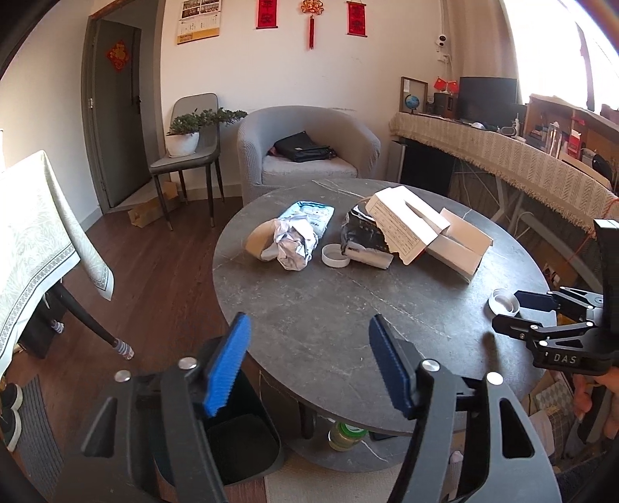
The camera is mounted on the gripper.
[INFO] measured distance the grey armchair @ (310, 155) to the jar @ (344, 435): 124.8 cm
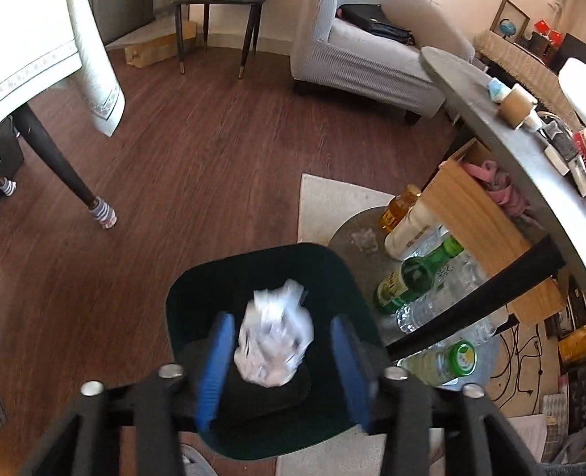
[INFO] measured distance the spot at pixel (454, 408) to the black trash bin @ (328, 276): 30.0 cm
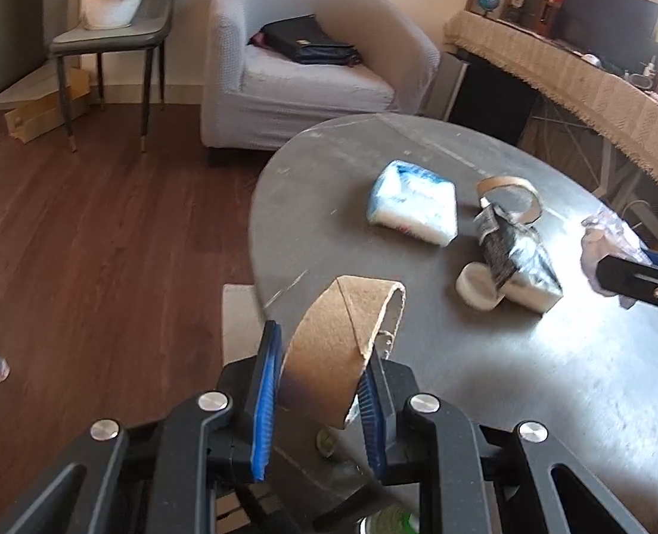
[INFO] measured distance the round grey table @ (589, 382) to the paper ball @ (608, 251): 8.8 cm
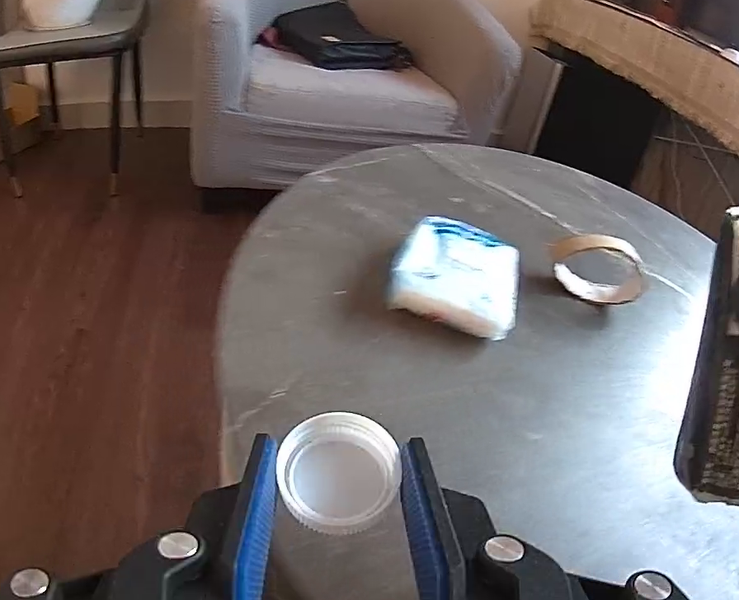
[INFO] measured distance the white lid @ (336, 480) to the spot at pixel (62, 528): 67.3 cm
